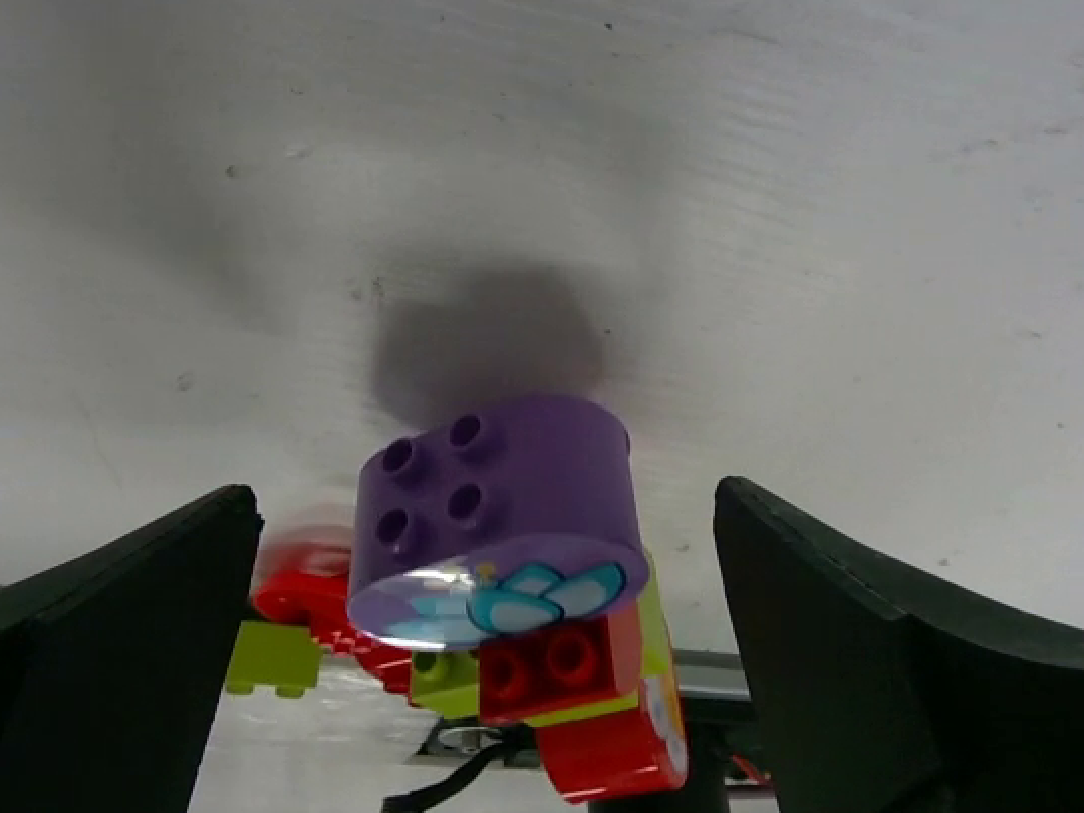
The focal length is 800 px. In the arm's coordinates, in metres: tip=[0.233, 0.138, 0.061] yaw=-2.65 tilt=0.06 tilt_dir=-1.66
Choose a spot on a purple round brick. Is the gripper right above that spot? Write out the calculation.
Purple round brick: pixel (492, 510)
Spot straight below the gripper: (484, 497)
Error right in the image ~ 0.001 m
Error up in the image ~ 0.003 m
Image right, in the arm's axes = (cos(yaw), sin(yaw)) = (cos(-2.65), sin(-2.65)) = (-0.882, -0.472)
Image up, in the arm's axes = (-sin(yaw), cos(yaw)) = (0.472, -0.882)
Move = error right * image right + error up * image up = 0.001 * (-0.882, -0.472) + 0.003 * (0.472, -0.882) = (0.001, -0.003) m
Goal = tip + move = (0.233, 0.138) + (0.001, -0.003) = (0.234, 0.135) m
Length of the move = sqrt(0.001**2 + (-0.003)**2) = 0.003 m
Lined up (within 0.02 m)? 0.003 < 0.02, so yes
